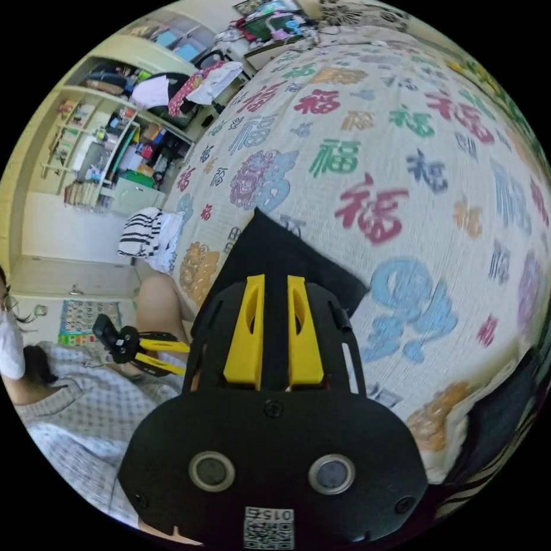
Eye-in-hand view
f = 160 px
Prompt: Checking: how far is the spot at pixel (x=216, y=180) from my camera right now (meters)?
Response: 0.44 meters.

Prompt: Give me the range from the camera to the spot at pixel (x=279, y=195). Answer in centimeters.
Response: 32 centimeters.

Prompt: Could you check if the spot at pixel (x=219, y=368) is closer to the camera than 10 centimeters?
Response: Yes.

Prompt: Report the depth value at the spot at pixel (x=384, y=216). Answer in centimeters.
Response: 22 centimeters.

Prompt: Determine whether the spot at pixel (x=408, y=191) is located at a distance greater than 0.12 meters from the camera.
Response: Yes.

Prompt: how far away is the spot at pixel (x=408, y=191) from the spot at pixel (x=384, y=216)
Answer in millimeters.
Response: 67 millimeters.

